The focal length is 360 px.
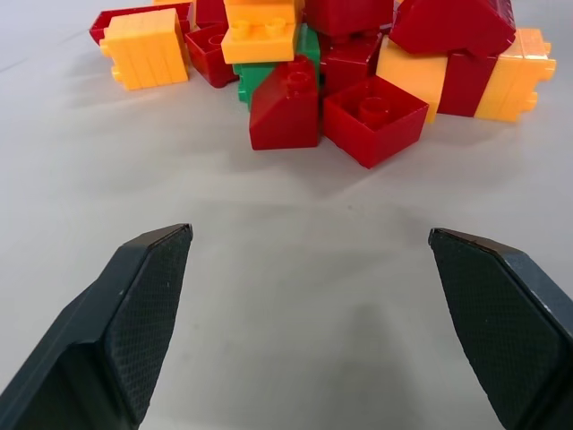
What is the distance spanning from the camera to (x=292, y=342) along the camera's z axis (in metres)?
0.11

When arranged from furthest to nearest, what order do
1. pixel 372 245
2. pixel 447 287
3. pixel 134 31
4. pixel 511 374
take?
pixel 134 31 > pixel 372 245 > pixel 447 287 > pixel 511 374

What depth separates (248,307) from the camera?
12.0cm

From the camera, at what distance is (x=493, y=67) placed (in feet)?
0.51

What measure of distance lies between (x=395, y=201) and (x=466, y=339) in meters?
0.07

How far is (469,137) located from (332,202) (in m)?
0.08

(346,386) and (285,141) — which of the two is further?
(285,141)

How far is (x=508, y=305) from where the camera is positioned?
0.222 feet

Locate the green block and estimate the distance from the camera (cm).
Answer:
[254,79], 17.7 cm

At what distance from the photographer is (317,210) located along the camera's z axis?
147 millimetres

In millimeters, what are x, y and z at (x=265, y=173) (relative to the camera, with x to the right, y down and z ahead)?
(-10, -20, 164)

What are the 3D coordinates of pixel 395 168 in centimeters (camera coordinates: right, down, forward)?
(4.9, -2.1, 15.9)

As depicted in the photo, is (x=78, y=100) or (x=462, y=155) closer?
(x=462, y=155)

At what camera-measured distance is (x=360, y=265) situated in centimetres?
12.8

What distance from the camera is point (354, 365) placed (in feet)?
0.35

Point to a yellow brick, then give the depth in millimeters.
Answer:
(260, 31), 164 millimeters

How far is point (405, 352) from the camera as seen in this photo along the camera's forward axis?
0.11 m

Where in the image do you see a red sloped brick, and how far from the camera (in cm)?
(285, 107), 15.7 cm

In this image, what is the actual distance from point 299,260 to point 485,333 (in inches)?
2.72

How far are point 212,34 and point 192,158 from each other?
8.9 cm
